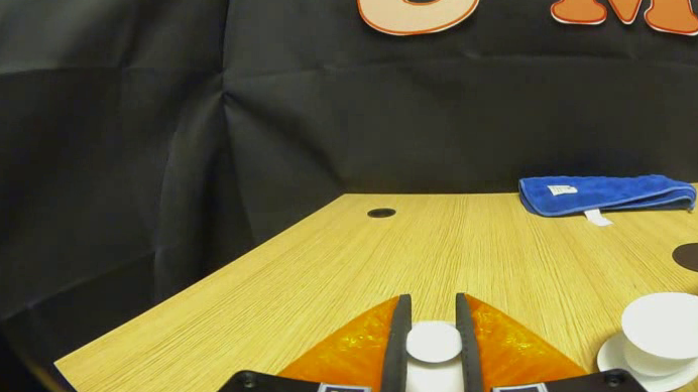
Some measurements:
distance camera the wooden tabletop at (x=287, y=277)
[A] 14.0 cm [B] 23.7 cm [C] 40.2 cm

C

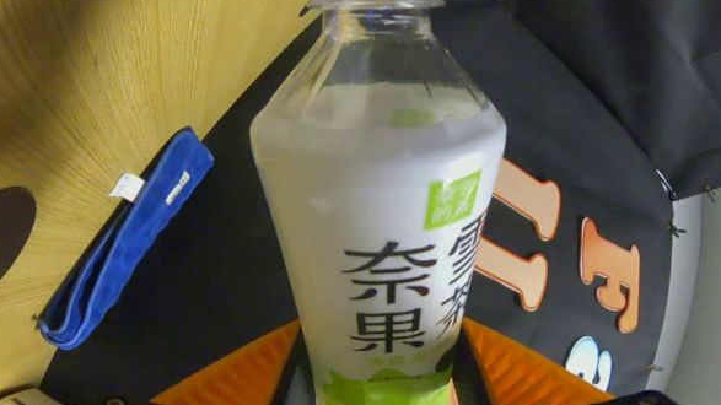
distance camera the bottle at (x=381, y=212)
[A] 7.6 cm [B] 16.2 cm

A

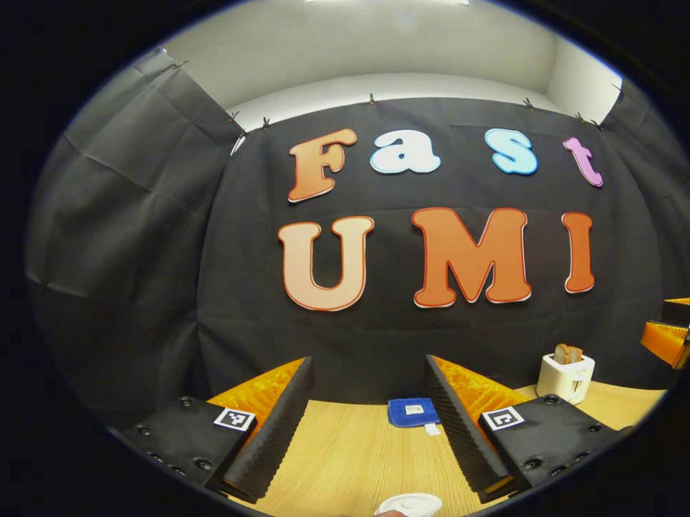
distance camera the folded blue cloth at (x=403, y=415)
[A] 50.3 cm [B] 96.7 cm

A

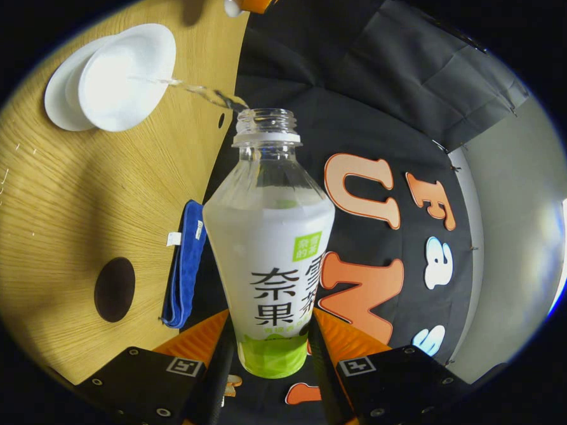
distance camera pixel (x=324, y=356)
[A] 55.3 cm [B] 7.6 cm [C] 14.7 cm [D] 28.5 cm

B

